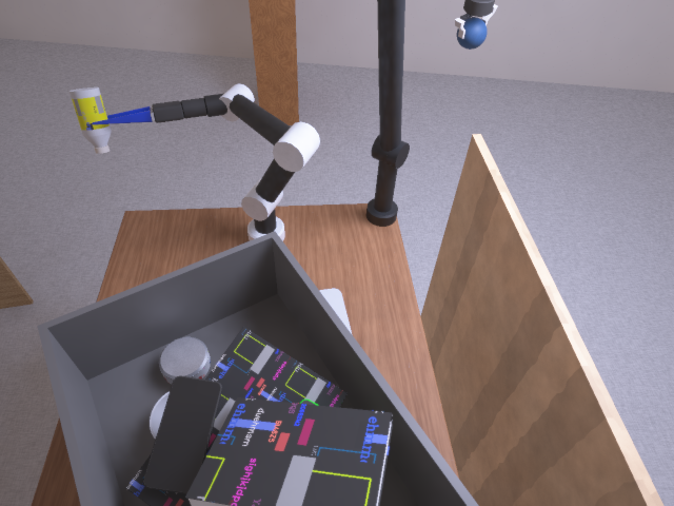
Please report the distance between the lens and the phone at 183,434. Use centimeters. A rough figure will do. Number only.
66
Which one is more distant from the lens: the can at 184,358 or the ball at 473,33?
ball
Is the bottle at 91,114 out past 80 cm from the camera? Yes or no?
yes
